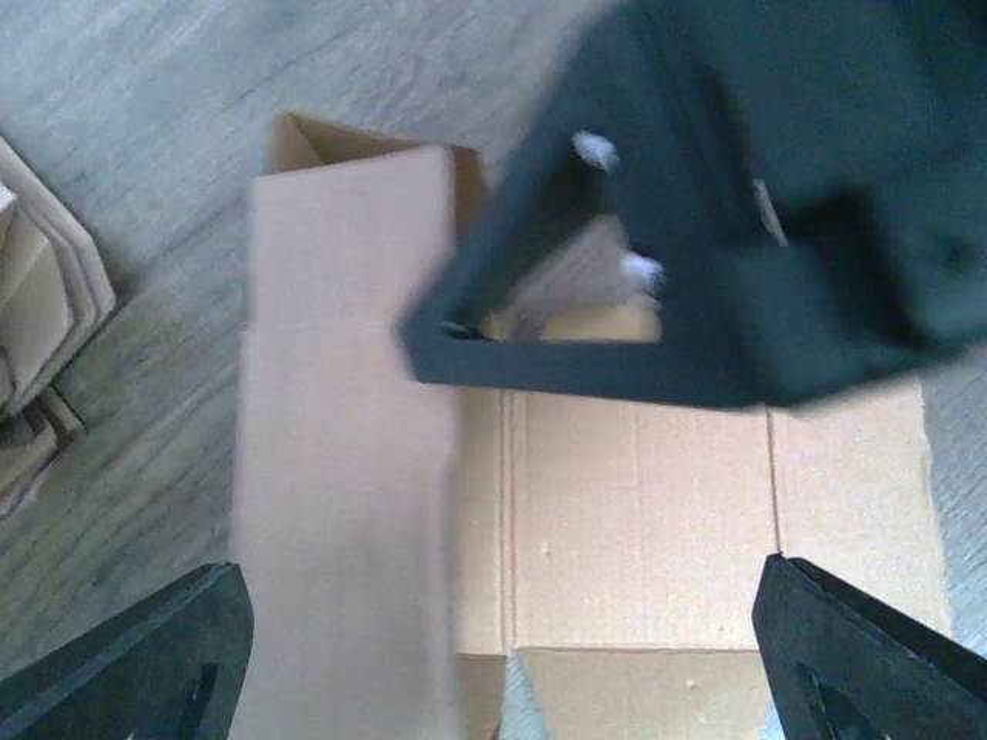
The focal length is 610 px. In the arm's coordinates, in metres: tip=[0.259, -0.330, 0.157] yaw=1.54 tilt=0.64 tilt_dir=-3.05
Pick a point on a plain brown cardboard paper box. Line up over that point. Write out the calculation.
Plain brown cardboard paper box: at (608, 538)
Going straight down, the gripper lands at: (536, 537)
Gap right in the image ≈ 0.028 m
Gap up in the image ≈ 0.000 m
Image right, in the arm's axes = (cos(yaw), sin(yaw)) = (cos(1.54), sin(1.54)) = (0.031, 1.000)
Image up, in the arm's axes = (-sin(yaw), cos(yaw)) = (-1.000, 0.031)
Move = gap right · image right + gap up · image up = 0.028 · (0.031, 1.000) + 0.000 · (-1.000, 0.031) = (0.001, 0.028) m
Target = tip + move = (0.259, -0.330) + (0.001, 0.028) = (0.260, -0.302) m
Length of the move = √(0.001² + 0.028²) = 0.028 m
Already lined up (within 0.02 m)? 0.028 ≥ 0.02, so no
